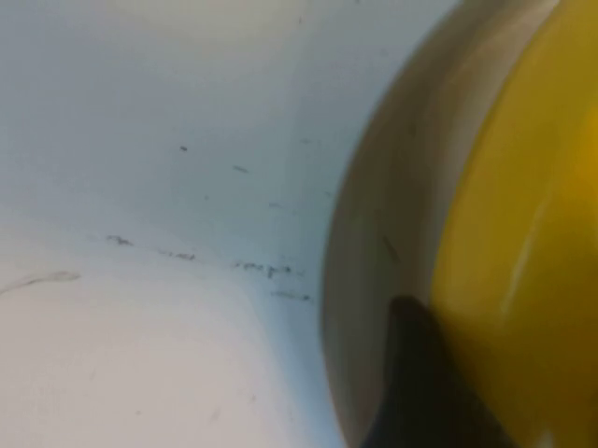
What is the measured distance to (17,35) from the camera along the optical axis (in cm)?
16.0
